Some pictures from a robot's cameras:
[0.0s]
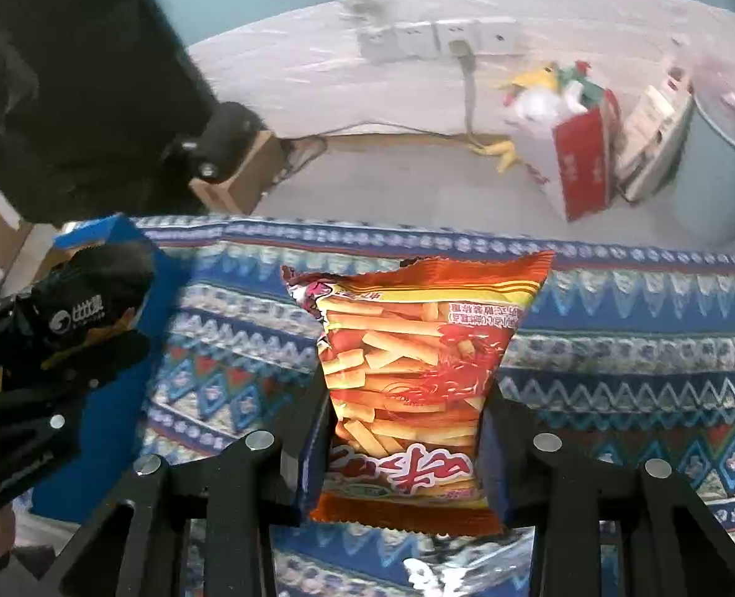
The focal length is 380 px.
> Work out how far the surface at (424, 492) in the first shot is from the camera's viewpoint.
Somewhere near 9.0 centimeters.
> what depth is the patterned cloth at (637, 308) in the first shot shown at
23.2 centimeters, roughly.
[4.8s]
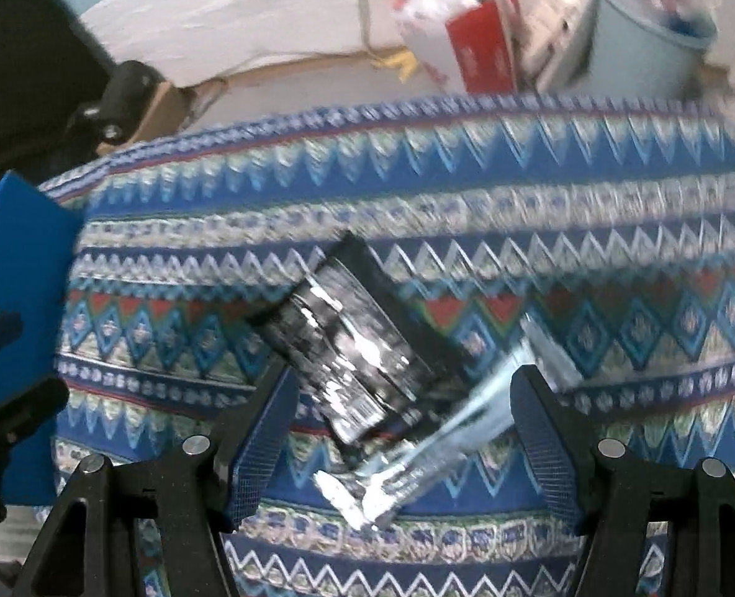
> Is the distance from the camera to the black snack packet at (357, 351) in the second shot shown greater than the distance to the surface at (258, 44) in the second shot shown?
No.
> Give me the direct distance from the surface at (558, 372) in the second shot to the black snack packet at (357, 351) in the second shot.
approx 11.0 centimeters
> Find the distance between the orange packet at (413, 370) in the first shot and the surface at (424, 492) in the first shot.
The distance is about 3.3 centimeters.
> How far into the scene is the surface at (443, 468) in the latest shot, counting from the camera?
Somewhere near 18.4 centimeters.
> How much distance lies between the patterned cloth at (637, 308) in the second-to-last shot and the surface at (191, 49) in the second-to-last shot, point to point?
Straight line: 111.4 centimeters.
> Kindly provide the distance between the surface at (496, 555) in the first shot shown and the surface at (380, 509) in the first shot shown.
Around 15.4 centimeters.
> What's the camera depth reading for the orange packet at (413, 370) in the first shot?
Its depth is about 9.2 centimeters.
